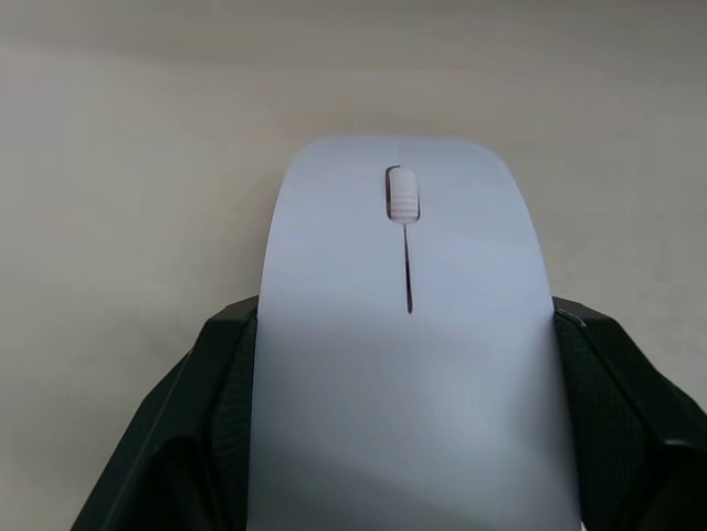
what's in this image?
A white computer mouse with a scroll wheel sits between the dark gripper fingers, over a plain beige surface.

Distance from camera to the mouse near (403, 331): does it exceed 10 centimetres?
no

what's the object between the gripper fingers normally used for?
It's used to move the cursor and click on things on a computer.

